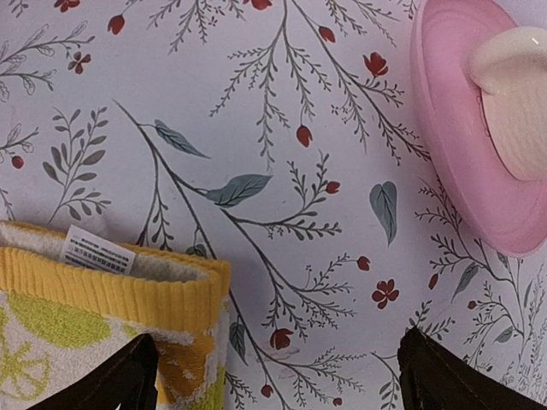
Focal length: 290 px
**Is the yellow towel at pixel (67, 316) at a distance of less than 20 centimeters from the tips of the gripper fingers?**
yep

